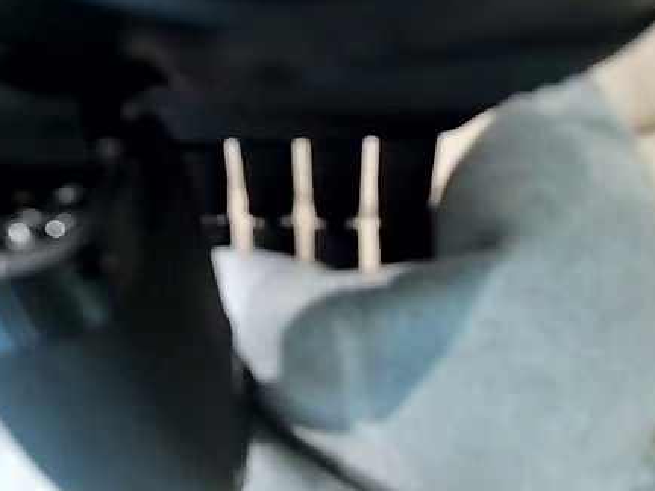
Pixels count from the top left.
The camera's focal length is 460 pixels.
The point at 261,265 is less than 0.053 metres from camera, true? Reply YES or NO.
NO
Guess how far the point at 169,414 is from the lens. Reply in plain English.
About 0.079 metres.
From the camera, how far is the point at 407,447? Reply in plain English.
Roughly 0.103 metres from the viewpoint.
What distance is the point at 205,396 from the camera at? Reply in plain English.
About 0.085 metres.
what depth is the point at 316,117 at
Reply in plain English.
Depth: 0.070 metres.
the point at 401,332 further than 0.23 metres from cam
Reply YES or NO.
NO
